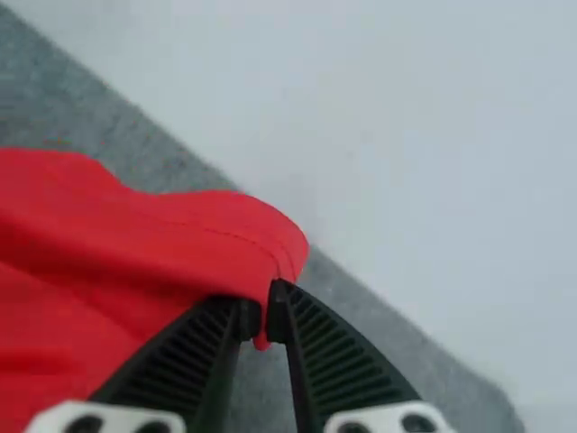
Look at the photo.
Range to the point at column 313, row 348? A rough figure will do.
approximately 10 cm
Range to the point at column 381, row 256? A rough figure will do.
approximately 42 cm
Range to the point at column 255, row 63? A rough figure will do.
approximately 32 cm
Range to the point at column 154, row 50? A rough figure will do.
approximately 33 cm
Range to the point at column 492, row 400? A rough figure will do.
approximately 52 cm
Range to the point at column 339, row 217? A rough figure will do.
approximately 40 cm
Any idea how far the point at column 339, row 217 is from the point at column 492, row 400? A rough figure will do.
approximately 33 cm
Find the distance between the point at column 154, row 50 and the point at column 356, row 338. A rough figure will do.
approximately 31 cm
